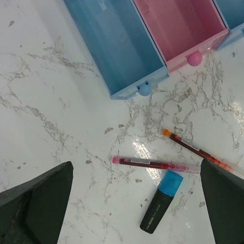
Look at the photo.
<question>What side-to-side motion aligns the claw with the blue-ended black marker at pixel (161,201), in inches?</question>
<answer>Right 1.4 inches</answer>
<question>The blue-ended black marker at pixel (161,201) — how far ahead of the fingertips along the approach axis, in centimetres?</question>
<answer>Approximately 6.0 centimetres</answer>
